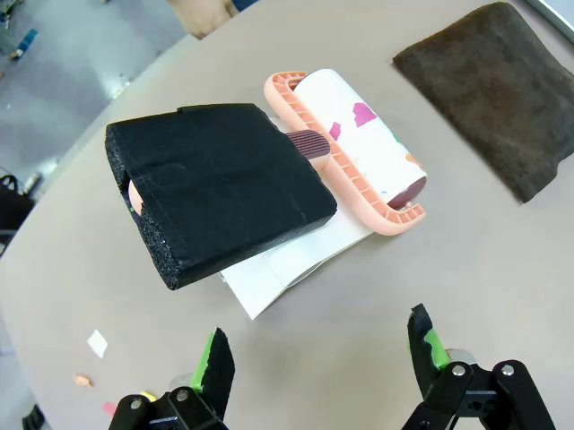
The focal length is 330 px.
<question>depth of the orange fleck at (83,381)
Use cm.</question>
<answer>25.7</answer>
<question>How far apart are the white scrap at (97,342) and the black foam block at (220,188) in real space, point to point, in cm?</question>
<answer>24.2</answer>
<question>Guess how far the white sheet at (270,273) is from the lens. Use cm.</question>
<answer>19.6</answer>
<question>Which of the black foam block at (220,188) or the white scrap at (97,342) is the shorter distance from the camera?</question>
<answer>black foam block</answer>
